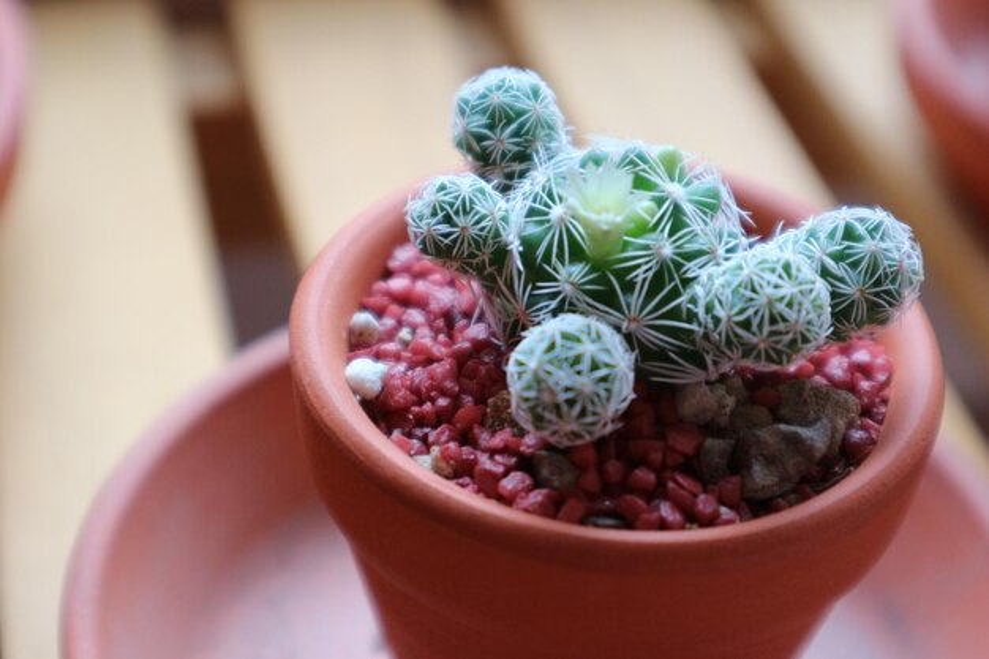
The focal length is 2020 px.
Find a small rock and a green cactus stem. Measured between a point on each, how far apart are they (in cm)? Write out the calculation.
Small rock: at (779, 457), depth ≈ 22.1 cm
Green cactus stem: at (762, 308), depth ≈ 20.7 cm
Difference across the image ≈ 1.6 cm
Depth difference = 22.1 − 20.7 = 1.4 cm
Distance = √(difference across the image² + depth difference²) = √(1.6² + 1.4²) = 2.1 cm
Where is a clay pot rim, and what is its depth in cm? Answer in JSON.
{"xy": [555, 534], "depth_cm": 21.1}
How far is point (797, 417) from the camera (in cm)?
22.7
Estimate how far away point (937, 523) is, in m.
0.273
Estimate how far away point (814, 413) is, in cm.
22.6
